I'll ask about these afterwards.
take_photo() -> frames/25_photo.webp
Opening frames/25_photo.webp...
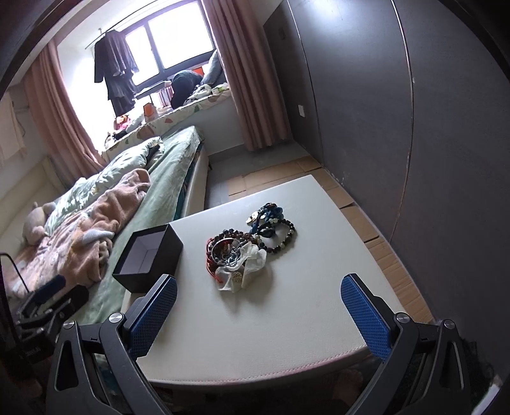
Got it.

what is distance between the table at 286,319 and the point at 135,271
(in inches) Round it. 12
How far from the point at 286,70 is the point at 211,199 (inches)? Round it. 44
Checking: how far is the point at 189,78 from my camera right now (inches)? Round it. 63
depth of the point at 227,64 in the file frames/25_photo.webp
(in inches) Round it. 46
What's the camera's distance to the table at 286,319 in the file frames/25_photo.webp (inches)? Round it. 9
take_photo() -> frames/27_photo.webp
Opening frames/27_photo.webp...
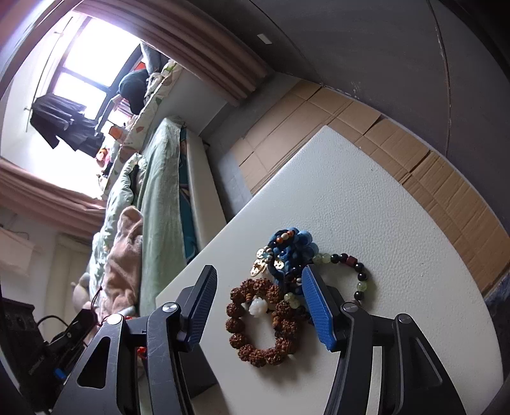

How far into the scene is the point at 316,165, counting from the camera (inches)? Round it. 7
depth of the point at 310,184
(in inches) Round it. 7
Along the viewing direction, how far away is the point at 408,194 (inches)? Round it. 5
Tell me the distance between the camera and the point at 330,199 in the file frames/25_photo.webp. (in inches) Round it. 14
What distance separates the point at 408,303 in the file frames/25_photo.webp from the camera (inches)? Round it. 19
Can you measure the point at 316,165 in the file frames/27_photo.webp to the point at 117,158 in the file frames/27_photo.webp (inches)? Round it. 72
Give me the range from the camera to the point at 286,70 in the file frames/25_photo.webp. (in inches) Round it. 45
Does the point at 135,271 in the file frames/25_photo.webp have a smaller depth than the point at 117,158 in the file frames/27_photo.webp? Yes
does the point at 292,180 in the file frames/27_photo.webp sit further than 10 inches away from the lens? No
